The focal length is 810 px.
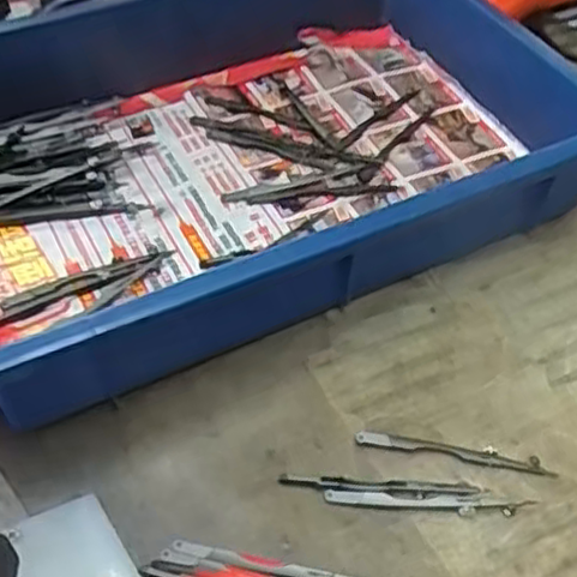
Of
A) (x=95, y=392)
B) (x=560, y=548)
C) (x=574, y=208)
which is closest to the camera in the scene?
(x=560, y=548)

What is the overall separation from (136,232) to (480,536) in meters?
0.29

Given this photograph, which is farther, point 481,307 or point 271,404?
point 481,307

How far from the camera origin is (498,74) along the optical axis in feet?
2.14

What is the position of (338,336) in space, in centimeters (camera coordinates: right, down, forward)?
(3.1, 2.9, 48.6)

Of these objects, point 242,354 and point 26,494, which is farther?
point 242,354

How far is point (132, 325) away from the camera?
0.40 m

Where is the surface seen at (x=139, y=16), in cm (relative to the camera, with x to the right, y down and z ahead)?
(-10.5, -19.3, 61.4)

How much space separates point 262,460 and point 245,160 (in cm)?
24.1

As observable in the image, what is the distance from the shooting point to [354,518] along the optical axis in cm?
40.4

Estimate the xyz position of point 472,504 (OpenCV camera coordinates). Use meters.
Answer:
(0.095, 0.112, 0.405)

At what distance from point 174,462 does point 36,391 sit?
0.08 meters

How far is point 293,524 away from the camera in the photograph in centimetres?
40.2

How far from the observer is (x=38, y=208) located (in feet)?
1.78

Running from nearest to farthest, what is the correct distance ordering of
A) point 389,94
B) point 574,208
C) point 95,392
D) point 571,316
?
point 95,392 < point 571,316 < point 574,208 < point 389,94

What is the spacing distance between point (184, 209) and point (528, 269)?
23.1 centimetres

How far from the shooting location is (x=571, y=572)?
38.4cm

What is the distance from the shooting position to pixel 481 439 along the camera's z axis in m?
0.44

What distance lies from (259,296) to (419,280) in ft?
0.42

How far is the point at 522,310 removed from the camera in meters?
0.50

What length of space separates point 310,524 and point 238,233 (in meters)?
0.21

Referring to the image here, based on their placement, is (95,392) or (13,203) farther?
(13,203)

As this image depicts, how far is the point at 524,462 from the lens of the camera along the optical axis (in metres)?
0.42
